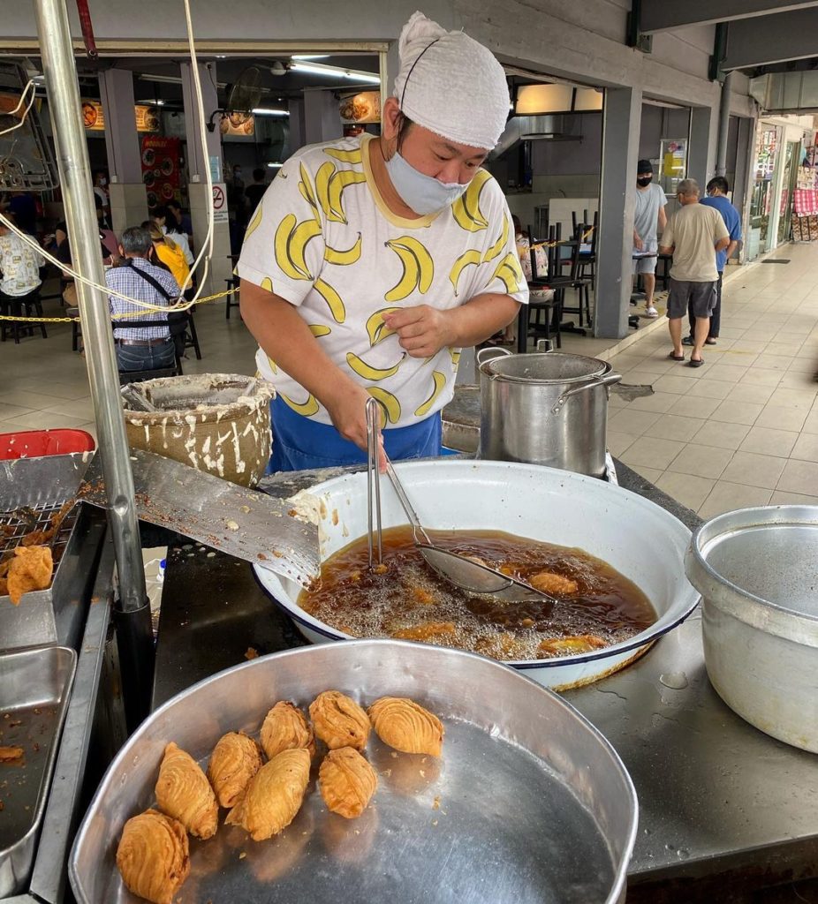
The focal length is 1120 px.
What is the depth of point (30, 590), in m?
1.495
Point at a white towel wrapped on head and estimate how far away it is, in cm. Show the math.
Location: (450, 83)
Edges: (404, 26), (496, 143)
Apparent size = √((496 - 404)² + (143 - 26)²) = 149 px
True size ≈ 24.7 cm
Depth = focal length · true size / apparent size = 1120 · 24.7 / 149 = 185.7 cm
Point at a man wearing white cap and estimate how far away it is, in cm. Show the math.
Location: (382, 262)
Edges: (310, 464), (462, 34)
Apparent size = √((462 - 310)² + (464 - 34)²) = 456 px
True size ≈ 82.9 cm
Depth = focal length · true size / apparent size = 1120 · 82.9 / 456 = 203.6 cm
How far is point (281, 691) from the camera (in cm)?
139.1
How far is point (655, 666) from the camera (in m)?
1.539
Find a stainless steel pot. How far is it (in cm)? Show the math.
Location: (546, 409)
Edges: (480, 387), (605, 430)
Apparent size = √((605 - 480)² + (430 - 387)²) = 132 px
True size ≈ 22.8 cm
Depth = focal length · true size / apparent size = 1120 · 22.8 / 132 = 193.5 cm
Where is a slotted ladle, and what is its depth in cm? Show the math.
Location: (422, 541)
Edges: (367, 403), (551, 603)
Apparent size = √((551 - 367)² + (603 - 403)²) = 272 px
True size ≈ 40.9 cm
Depth = focal length · true size / apparent size = 1120 · 40.9 / 272 = 168.4 cm
